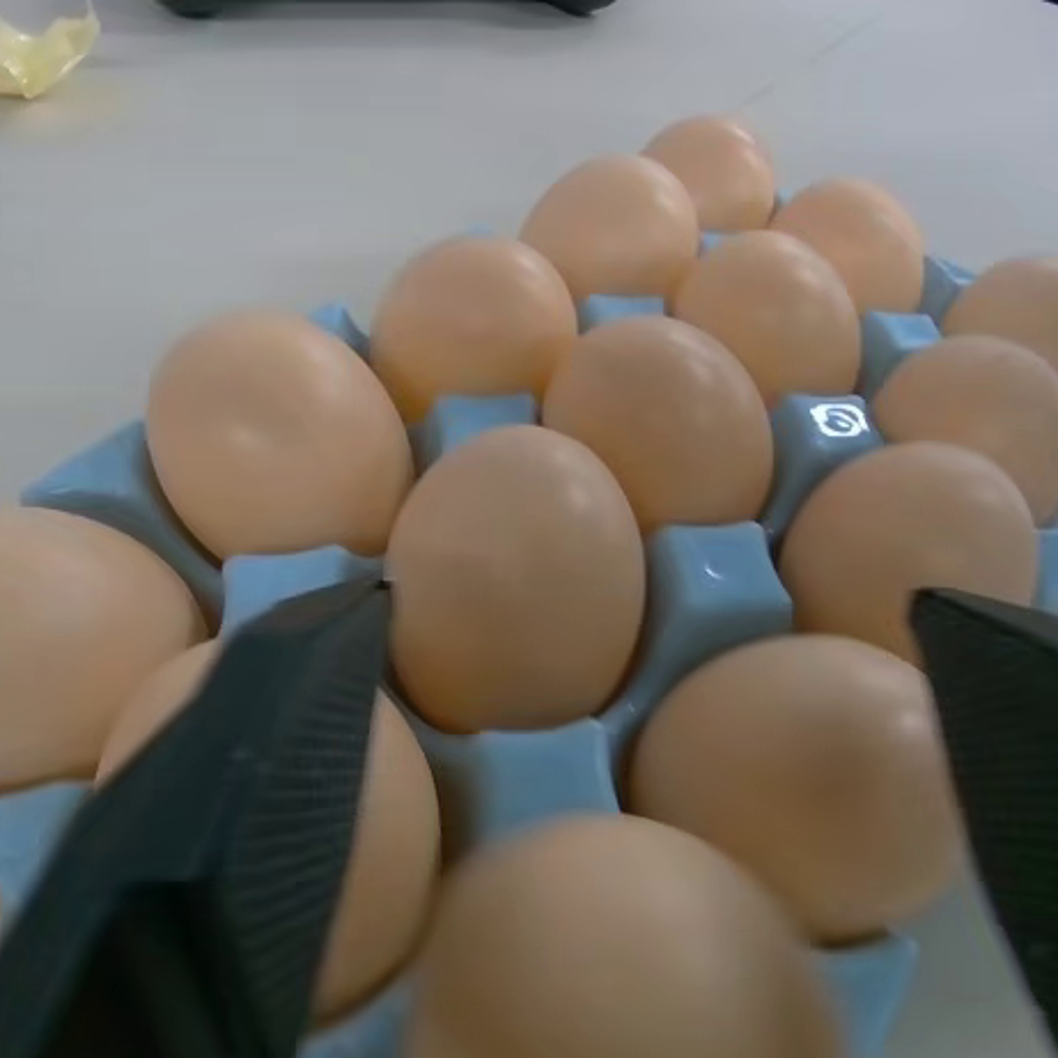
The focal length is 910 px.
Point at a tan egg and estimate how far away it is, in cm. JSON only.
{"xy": [10, 625], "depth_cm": 10.9}
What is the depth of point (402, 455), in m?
0.152
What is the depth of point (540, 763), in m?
0.113
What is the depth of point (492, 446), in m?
0.131
